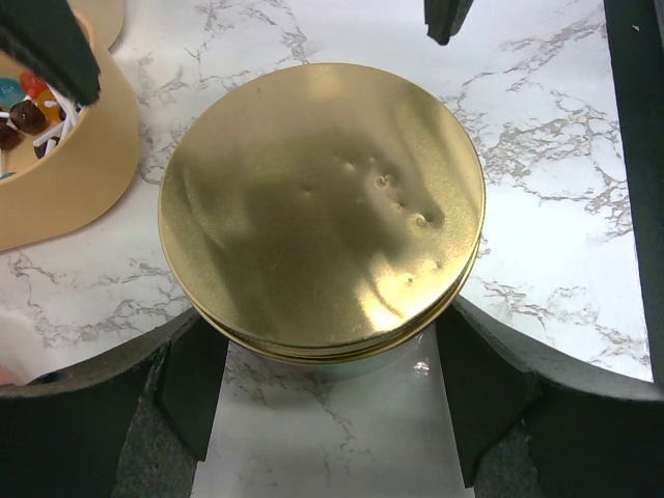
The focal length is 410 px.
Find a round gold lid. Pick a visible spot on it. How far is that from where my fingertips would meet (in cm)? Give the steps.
Where the fingertips would meet: pixel (333, 301), depth ≈ 14.9 cm
Round gold lid: pixel (322, 199), depth ≈ 9.9 cm
Ahead = object depth - fingertip depth = 9.9 - 14.9 = -5.0 cm
Right of the fingertips ≈ -0.2 cm
Down from the fingertips ≈ -3.1 cm
Straight-line distance = √(ahead² + right² + down²) = √((-5.0)² + (-0.2)² + (-3.1)²) = 5.9 cm
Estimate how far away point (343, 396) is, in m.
0.143
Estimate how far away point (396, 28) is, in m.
0.218
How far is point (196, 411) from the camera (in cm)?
10.8
